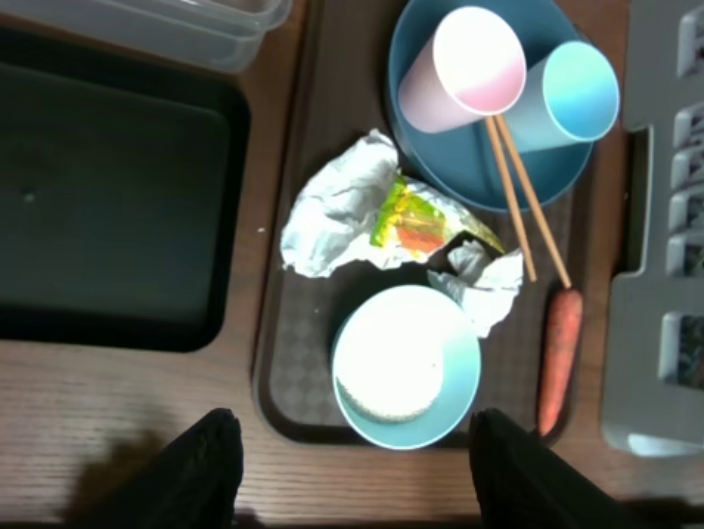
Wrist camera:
Work out whether the surface at [455, 90] or the surface at [521, 314] is the more distant one. Format: JSON

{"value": "surface at [521, 314]"}

how far away is the surface at [0, 355] from the camera in this shot
(in centimeters) Round it. Format: JSON

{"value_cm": 31}

Calculate the distance from the surface at [455, 90] to the surface at [170, 432]. (in centimeters) Round it. Format: JSON

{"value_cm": 33}

Does the camera see the surface at [433, 500] from a shorter distance than the surface at [170, 432]? Format: JSON

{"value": false}

What is the true 3D distance from the surface at [0, 355] to the surface at [433, 500]? (in centimeters) Round it. Format: JSON

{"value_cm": 35}

How much distance separates the camera from the surface at [467, 33]? (in centimeters) Round it. Format: JSON

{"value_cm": 34}

From the camera, how far is the surface at [353, 271]? (in centimeters) Round it. Format: JSON

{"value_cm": 39}

